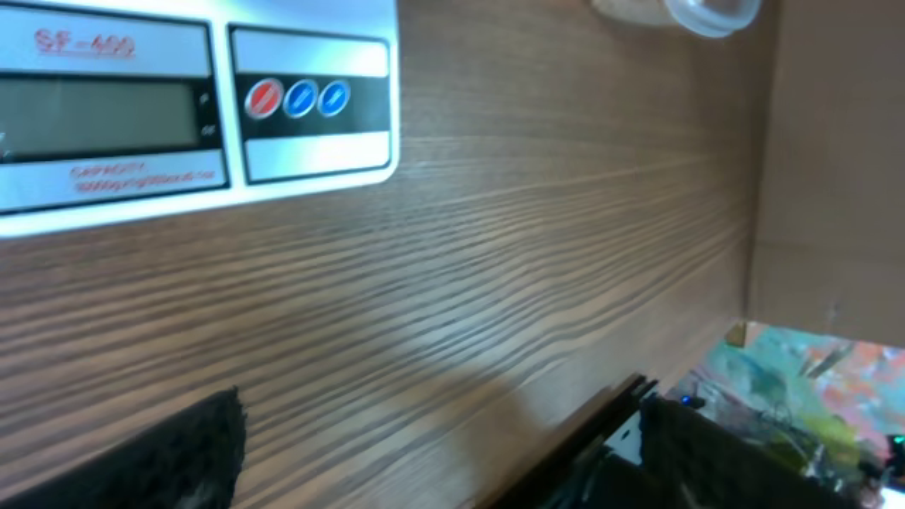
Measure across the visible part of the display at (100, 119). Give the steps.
True size ≈ 2.1 cm
Edges: (100, 79), (100, 151)
Size in the image = 151 − 79 = 72 px
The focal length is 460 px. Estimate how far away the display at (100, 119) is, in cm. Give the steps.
Depth = focal length × true size ÷ size in the image = 460 × 2.1 ÷ 72 = 13.4 cm
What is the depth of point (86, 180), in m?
0.138
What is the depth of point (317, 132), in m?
0.185
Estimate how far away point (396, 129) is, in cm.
21.1
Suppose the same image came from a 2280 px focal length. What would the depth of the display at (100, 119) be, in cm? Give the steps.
Depth = focal length × true size ÷ size in the image = 2280 × 2.1 ÷ 72 = 66.5 cm
